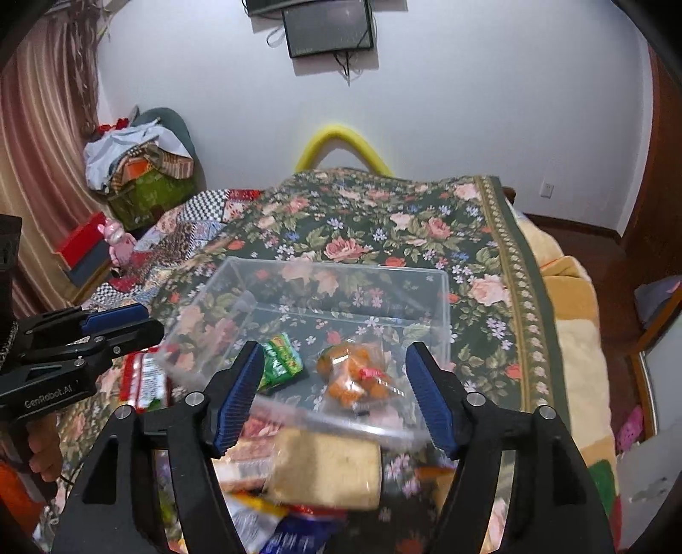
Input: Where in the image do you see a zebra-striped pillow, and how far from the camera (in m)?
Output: I can't see the zebra-striped pillow here.
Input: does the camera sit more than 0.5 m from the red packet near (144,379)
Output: no
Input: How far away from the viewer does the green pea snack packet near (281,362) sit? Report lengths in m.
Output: 0.249 m
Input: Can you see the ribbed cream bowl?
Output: no
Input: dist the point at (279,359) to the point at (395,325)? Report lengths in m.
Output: 0.131 m
